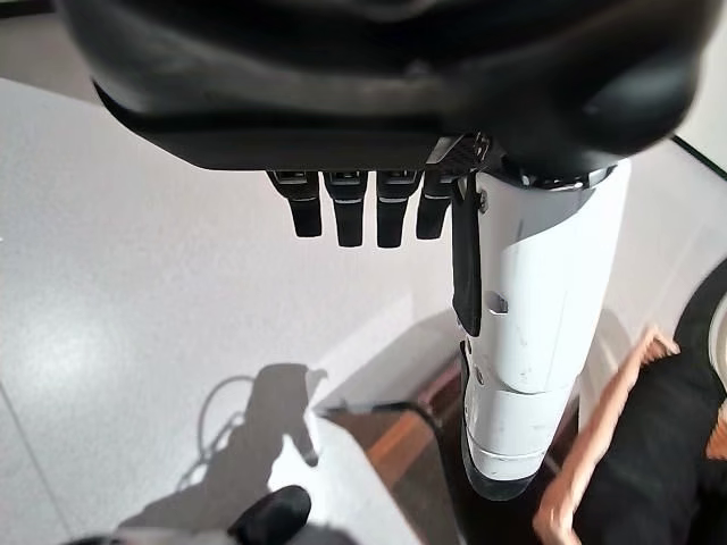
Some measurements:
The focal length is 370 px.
Of pixel (x=449, y=292) and pixel (x=434, y=474), the shallower in depth is pixel (x=434, y=474).
Checking pixel (x=366, y=298) against pixel (x=350, y=433), the farther from the camera turns out to be pixel (x=366, y=298).
The camera sees pixel (x=150, y=501) at a depth of 53 centimetres.
The picture puts pixel (x=636, y=243) at a depth of 126 centimetres.
Pixel (x=150, y=501) and pixel (x=102, y=486) are 7 centimetres apart.
Pixel (x=102, y=486) lies at roughly 53 centimetres from the camera.
The distance from pixel (x=636, y=243) to pixel (x=434, y=474) is 109 centimetres.
